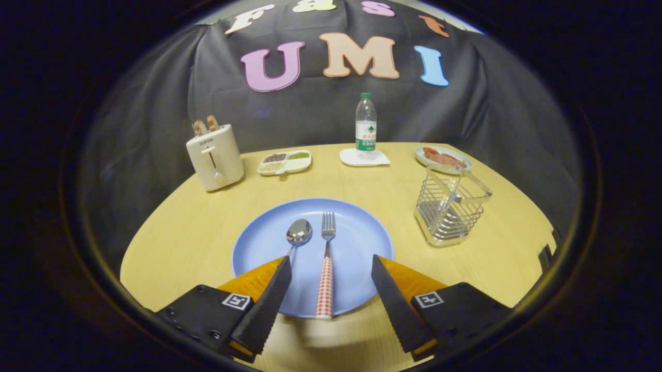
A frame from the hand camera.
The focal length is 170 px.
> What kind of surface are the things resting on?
A light wooden table
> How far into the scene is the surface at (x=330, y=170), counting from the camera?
456 mm
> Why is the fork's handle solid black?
The fork's handle isn't solid black; it has a red and white checkered pattern.
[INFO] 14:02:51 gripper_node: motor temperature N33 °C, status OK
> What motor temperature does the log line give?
The log line gives a motor temperature of N33 °C.
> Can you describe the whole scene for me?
A light wooden table is set with a blue plate holding a spoon and a fork, with a metal wire basket to its right. Further back are a white toaster with bread in it, a divided dish of food, a plastic bottle and another plate of food. Behind the table hangs a dark cloth with colorful letters on it, and the two jaws of a gripper reach in from the bottom.
